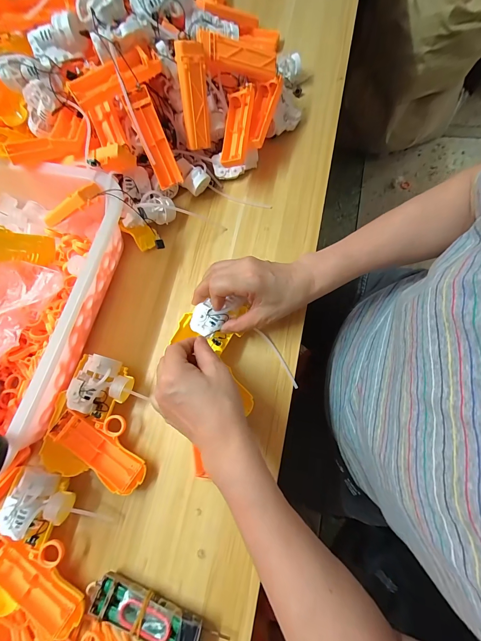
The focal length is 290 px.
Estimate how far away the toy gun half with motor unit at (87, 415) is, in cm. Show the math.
Opposite edges: (110, 358), (110, 492)
True size ≈ 15.8 cm
Size in pixels = 492 − 358 = 134 px
Depth = focal length × true size ÷ size in pixels = 290 × 15.8 ÷ 134 = 34.2 cm
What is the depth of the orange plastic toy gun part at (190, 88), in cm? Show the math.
Opposite edges: (187, 39), (196, 151)
True size ≈ 14.3 cm
Size in pixels = √((196 − 187)² + (151 − 39)²) = 112 px
Depth = focal length × true size ÷ size in pixels = 290 × 14.3 ÷ 112 = 37.0 cm
